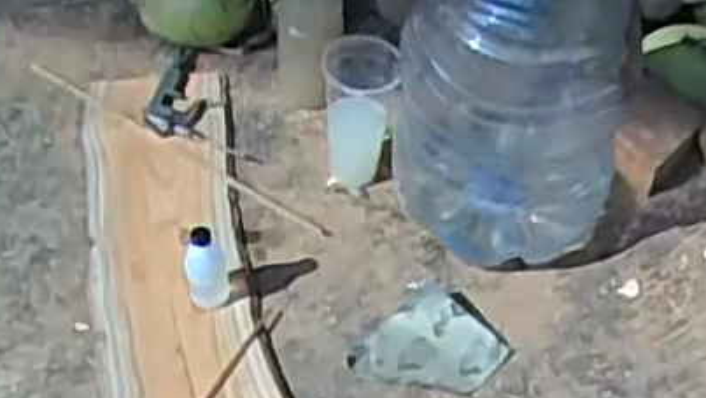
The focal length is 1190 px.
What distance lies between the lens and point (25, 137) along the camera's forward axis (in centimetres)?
143.2

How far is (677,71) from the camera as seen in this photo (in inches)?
54.02

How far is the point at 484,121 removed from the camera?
1.231 meters

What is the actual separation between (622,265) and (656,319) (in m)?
0.078

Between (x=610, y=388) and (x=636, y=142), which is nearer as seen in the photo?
(x=610, y=388)

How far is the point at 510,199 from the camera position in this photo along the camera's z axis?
123.9 centimetres

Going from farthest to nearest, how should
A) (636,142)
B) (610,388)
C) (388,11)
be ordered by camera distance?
(388,11), (636,142), (610,388)

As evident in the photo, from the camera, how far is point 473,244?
4.252ft

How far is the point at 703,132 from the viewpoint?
1.289 m

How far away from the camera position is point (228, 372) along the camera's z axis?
1.201 m

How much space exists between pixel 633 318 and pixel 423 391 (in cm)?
24.4

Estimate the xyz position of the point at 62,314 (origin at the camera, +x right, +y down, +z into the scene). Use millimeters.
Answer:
(-299, 119, 1262)

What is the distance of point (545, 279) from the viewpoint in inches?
50.43

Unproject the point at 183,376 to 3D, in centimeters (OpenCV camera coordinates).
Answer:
(-17.0, 17.8, 122.3)

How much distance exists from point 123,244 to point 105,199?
5.9 centimetres

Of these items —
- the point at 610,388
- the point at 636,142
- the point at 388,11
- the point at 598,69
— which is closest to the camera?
the point at 598,69

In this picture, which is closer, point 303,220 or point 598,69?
point 598,69

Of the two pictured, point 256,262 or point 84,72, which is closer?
point 256,262

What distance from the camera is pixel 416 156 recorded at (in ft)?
4.361

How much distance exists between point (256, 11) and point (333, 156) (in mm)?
237

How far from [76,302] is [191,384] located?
16.5 centimetres

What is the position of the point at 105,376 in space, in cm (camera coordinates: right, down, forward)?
(-24.9, 17.9, 123.7)

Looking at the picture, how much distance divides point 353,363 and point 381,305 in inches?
2.99
